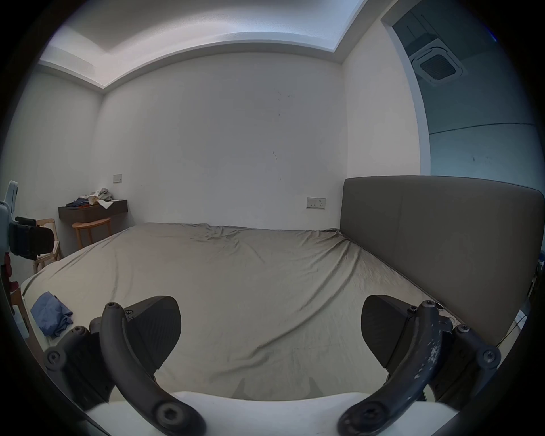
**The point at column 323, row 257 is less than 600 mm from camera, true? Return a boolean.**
false

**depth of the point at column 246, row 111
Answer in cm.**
122.8 cm

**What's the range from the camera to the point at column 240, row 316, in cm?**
42.7 cm

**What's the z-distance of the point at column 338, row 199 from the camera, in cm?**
141.3 cm

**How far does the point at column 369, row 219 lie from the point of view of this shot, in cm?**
94.6 cm

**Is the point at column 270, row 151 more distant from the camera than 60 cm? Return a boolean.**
true

